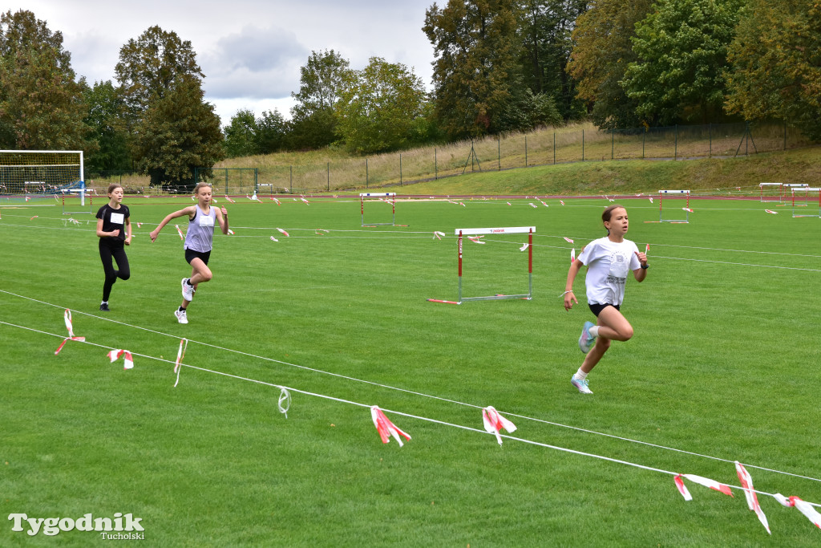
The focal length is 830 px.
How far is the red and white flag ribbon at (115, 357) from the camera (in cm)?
943.0
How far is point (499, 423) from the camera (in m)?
7.141
